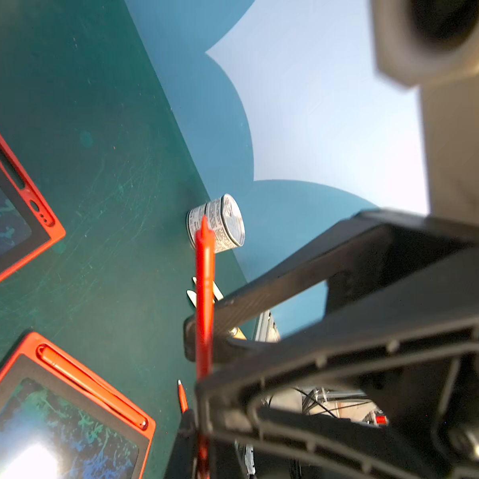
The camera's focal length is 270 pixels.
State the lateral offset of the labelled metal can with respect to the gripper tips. 26 millimetres to the right
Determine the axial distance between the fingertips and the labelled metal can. 284 millimetres
